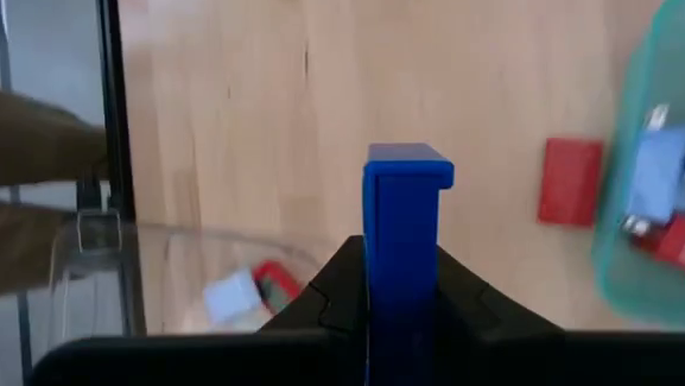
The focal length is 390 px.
Less than 25 centimetres between the lens and pixel (x=328, y=61)? Yes or no?
No.
Pixel (x=401, y=283) further away than pixel (x=344, y=231)? Yes or no?
No.
Is pixel (x=306, y=253) less than 60 centimetres away from where the picture was taken? Yes or no?
Yes.
For this image, determine the depth of pixel (x=401, y=77). Tell me briefly.
Depth: 32.3 centimetres.
From the camera, how far is pixel (x=386, y=113)? Answer in a sentence.
It's 32.8 centimetres away.
What is the Euclidean distance between pixel (x=306, y=267) and pixel (x=401, y=283)? Answer in a sentence.
It comes to 28.8 centimetres.
is pixel (x=306, y=267) further away than 67 centimetres from cam
Yes or no?
No.
